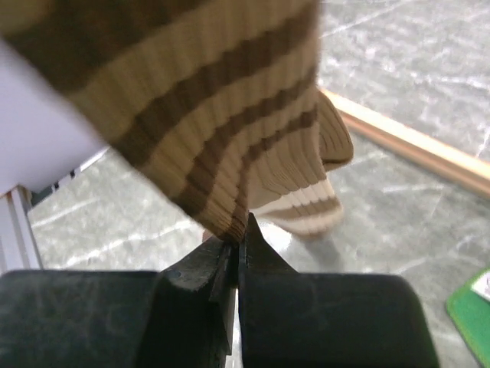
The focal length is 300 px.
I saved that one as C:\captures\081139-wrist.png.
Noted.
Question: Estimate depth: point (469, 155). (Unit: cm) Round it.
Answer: 32

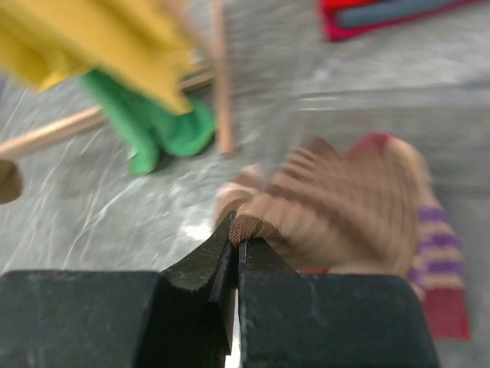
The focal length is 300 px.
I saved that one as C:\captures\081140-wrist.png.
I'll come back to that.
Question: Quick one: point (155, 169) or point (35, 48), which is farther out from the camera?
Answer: point (155, 169)

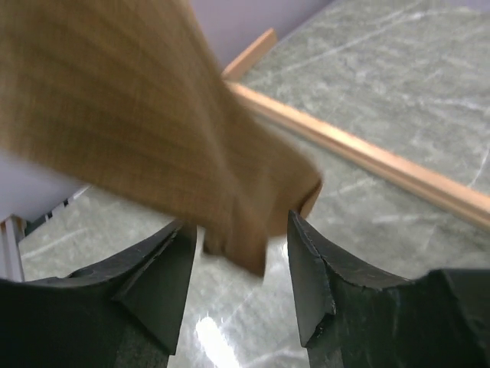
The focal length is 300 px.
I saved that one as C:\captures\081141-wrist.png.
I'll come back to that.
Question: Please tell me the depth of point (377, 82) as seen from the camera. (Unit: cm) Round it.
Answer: 40

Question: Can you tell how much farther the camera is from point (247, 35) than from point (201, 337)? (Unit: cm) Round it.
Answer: 21

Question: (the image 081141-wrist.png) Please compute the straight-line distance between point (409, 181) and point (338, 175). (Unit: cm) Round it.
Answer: 8

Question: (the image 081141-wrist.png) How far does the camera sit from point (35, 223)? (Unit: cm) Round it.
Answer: 47

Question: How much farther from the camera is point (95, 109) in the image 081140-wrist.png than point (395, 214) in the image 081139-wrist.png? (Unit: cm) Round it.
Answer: 19

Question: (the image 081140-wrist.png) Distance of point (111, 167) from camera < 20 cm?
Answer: No

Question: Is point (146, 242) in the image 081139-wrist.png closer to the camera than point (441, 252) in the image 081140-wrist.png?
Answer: No

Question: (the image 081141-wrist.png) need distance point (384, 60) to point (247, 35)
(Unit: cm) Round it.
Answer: 22

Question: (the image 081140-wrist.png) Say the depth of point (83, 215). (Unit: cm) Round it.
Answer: 49

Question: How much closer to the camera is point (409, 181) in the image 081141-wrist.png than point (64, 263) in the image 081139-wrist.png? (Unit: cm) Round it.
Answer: 8

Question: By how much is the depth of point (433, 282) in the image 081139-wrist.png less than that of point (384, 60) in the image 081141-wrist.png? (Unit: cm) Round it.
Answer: 15

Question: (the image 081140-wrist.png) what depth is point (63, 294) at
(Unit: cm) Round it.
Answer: 3

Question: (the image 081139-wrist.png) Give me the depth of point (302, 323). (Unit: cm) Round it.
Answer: 3

